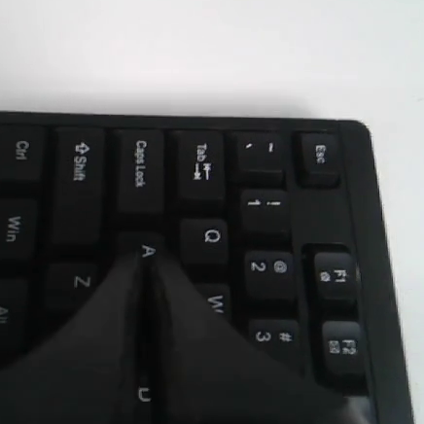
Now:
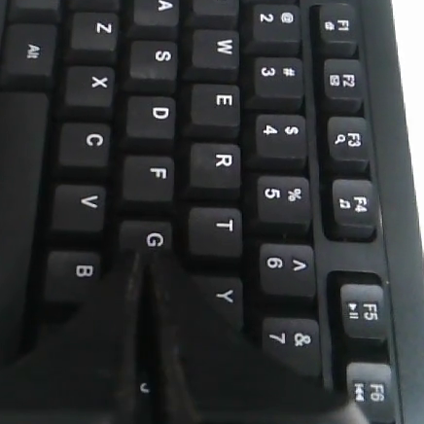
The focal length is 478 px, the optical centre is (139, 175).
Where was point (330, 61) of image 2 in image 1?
[330, 322]
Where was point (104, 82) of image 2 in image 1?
hidden
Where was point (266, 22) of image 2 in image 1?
[259, 272]
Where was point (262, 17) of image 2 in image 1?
[254, 265]
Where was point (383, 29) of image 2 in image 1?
[381, 274]
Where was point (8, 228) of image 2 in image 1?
out of view
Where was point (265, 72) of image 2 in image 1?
[261, 336]
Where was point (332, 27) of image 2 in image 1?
[329, 278]
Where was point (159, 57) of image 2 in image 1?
hidden
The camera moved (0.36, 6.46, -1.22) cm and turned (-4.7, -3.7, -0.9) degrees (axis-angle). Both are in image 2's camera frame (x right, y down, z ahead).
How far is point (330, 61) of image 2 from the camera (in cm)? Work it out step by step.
Match in image 1: (330, 322)
Lens distortion: small
Corrected for the turn = (330, 322) rotated by (4.7, 3.7, 0.9) degrees = (360, 287)
Shift in y = 287 - 61 = 226 px
Pixels from centre = 287 - 175 = 112 px
Depth = (focal length · move down - pixels from centre · move ahead) / shift = (478 · 6.46 - 112 · (-1.22)) / 226 = (3087.88 - (-136.64)) / 226 = 3224.52 / 226 = 14.3 cm
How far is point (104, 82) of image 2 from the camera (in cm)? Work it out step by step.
Match in image 1: hidden, so can't triangulate
Depth ≈ 14.5 cm
